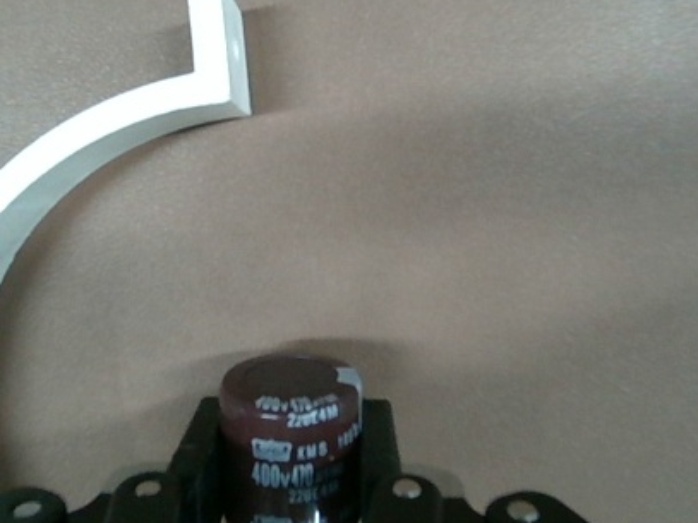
Measured from the camera, pixel <67, 426> is 17 centimeters away.
From the viewpoint of this photo, pixel <330, 516> is 14 centimeters away.
The actual distance between pixel <566, 138> and pixel <324, 436> is close to 9 centimeters.
Pixel <336, 359> lies at a distance from pixel <330, 516> of about 4 centimeters.
Of pixel <397, 167> and pixel <324, 436>, the one sitting further away is pixel <397, 167>.
The actual distance between pixel <256, 66> and pixel <397, 167> is close to 4 centimeters.
In this image, the depth of pixel <566, 138> is roughly 16 centimeters.
